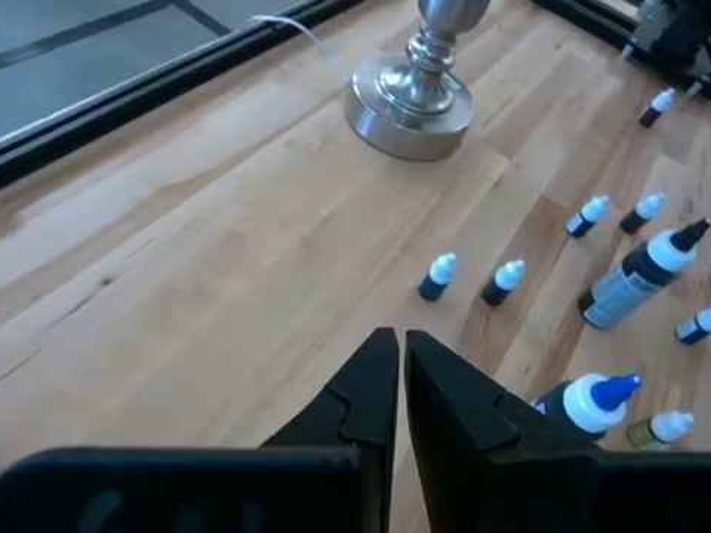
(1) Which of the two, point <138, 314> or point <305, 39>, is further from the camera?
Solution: It's point <305, 39>.
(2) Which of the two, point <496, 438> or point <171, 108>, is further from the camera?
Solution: It's point <171, 108>.
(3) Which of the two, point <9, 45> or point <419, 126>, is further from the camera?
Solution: It's point <9, 45>.
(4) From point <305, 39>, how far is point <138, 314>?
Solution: It comes to 38.3 cm.
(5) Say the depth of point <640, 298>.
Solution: I'd estimate 35.7 cm.
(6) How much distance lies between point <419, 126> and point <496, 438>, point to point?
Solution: 42.4 cm
